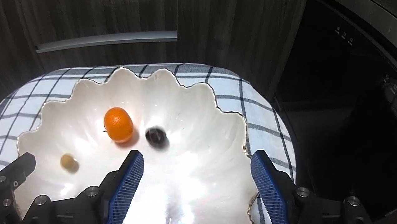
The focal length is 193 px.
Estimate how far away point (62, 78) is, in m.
0.340
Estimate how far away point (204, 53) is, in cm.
66.5
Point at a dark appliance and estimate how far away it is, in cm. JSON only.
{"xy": [350, 104], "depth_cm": 35.2}
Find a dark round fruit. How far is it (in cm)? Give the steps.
Position in the image: (156, 135)
Opposite edges: (151, 128), (161, 147)
Size in pixels = √((161 - 151)² + (147 - 128)²) = 21 px
Actual size ≈ 2.9 cm
Distance from the camera = focal length · actual size / size in pixels = 193 · 2.9 / 21 = 26.7 cm
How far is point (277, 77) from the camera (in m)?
0.737
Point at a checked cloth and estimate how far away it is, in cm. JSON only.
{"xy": [260, 116], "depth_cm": 29.4}
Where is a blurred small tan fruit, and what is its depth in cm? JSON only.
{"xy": [69, 162], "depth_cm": 20.0}
